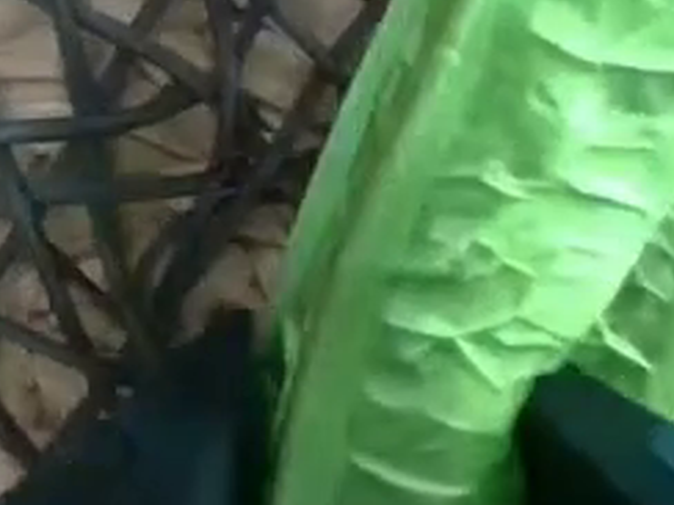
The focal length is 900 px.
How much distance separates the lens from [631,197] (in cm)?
8.0

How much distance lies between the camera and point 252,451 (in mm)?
88

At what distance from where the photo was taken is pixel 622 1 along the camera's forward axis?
0.075 m

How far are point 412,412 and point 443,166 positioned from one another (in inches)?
0.85

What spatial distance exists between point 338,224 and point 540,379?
0.023 metres

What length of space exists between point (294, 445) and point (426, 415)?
0.012 meters

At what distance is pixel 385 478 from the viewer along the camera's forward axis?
0.081 meters

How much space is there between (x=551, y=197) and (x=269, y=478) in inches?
1.43

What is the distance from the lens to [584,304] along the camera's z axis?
0.081m

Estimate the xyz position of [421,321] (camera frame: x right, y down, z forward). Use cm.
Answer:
(0.7, 0.6, 7.9)

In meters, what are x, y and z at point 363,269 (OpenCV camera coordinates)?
(0.002, 0.001, 0.079)

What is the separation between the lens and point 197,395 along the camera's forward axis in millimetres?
80

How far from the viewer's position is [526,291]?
7.9 cm

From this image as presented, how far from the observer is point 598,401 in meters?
0.080

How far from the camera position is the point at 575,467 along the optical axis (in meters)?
0.071

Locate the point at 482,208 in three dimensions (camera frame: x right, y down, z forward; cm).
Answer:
(1.2, -0.4, 7.8)
